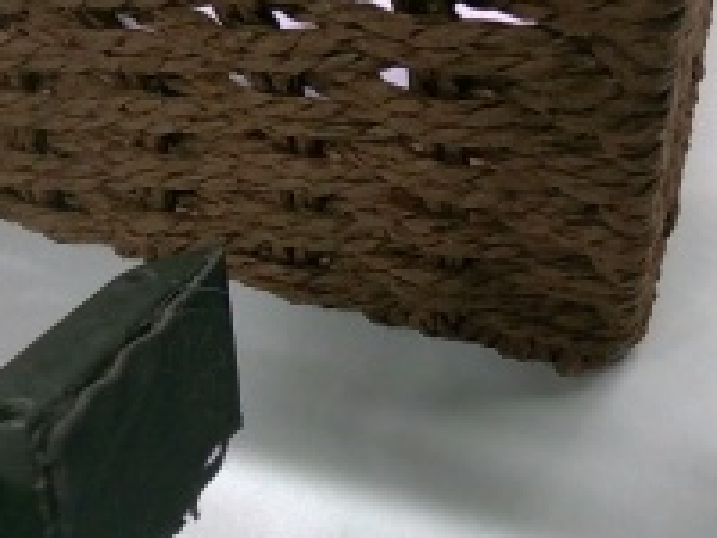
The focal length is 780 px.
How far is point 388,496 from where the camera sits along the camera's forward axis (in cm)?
12.3

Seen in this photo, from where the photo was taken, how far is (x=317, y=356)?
140 mm

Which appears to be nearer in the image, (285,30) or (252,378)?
(285,30)

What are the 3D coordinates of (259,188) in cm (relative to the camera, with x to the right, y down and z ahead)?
(-1.5, -1.3, 12.8)

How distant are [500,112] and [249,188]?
50 millimetres

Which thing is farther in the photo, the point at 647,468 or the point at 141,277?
the point at 647,468

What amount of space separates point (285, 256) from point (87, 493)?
7.4cm

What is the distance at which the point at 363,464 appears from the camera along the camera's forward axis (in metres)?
0.13

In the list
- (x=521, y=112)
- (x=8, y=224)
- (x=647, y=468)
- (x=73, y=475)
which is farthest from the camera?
(x=8, y=224)

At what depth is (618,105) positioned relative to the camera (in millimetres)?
84

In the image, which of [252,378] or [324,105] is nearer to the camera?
[324,105]

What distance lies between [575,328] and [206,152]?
0.212 ft

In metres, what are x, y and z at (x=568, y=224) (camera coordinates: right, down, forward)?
(0.029, -0.006, 0.103)

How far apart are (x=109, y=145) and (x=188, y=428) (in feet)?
0.23

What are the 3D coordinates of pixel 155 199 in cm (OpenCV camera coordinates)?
(-3.4, -1.2, 14.1)

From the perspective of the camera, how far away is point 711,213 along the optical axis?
0.478 ft

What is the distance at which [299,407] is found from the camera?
135mm

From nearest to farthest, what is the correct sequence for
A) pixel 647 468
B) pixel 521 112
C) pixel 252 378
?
pixel 521 112 < pixel 647 468 < pixel 252 378

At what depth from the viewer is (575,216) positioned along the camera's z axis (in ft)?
0.33

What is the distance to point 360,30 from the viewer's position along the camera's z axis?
3.69 inches

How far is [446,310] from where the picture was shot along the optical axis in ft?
0.42

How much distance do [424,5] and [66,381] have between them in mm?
52
